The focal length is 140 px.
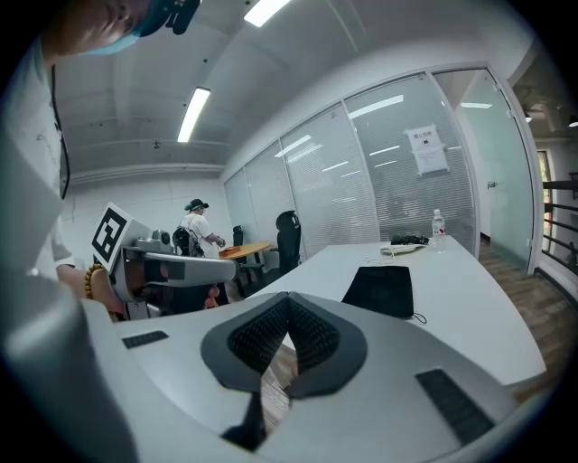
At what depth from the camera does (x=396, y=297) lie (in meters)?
0.358

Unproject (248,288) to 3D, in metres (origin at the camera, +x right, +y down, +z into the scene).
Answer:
(-0.692, 1.015, 2.188)

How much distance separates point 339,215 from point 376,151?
2.795 feet

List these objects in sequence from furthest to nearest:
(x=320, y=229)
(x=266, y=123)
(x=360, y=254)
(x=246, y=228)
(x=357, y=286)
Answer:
1. (x=246, y=228)
2. (x=266, y=123)
3. (x=320, y=229)
4. (x=360, y=254)
5. (x=357, y=286)

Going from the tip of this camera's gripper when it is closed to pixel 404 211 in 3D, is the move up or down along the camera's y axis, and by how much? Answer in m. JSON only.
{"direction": "up", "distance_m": 0.234}

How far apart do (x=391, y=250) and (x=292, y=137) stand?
77.60 inches

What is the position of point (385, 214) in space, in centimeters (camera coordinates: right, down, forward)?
(103.4, -15.1, 129.4)

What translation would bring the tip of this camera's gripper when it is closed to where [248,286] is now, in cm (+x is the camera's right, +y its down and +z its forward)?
(-70.9, 96.5, 216.2)

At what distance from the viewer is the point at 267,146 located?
2154mm

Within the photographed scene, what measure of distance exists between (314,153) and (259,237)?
1889 millimetres

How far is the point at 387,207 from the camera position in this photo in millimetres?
1260

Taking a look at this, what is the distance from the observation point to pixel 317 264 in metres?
0.864

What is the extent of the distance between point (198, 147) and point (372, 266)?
4.086m

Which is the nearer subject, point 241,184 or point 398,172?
point 398,172

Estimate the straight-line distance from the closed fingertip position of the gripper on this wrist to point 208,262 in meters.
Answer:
0.082

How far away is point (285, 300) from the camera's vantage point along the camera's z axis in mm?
98

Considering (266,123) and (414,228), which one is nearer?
(414,228)

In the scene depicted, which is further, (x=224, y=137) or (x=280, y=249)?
(x=224, y=137)

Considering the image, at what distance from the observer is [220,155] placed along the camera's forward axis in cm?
326.9

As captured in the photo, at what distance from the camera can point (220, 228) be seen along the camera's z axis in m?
3.297

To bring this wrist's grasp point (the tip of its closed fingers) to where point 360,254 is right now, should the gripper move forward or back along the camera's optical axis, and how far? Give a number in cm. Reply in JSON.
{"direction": "forward", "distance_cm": 74.2}

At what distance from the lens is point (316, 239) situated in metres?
1.932

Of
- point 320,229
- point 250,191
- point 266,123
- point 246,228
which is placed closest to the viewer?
point 320,229

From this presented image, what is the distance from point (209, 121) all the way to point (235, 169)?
1175 millimetres

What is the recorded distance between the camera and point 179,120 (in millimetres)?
1811

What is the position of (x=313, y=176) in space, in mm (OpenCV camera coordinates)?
(331, -699, 1755)

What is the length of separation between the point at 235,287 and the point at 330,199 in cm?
222.4
